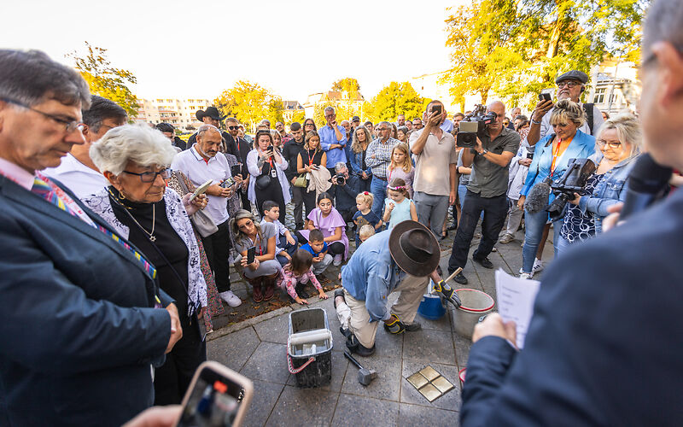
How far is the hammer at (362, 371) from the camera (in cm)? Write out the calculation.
Edges: (343, 352), (377, 376)
True size across the line of sight ≈ 37.0 cm
Apparent size = √((377 - 343)² + (376 - 352)²) = 42 px
Focal length ≈ 280 px
Distance from the camera = focal length · true size / apparent size = 280 · 37.0 / 42 = 246.7 cm
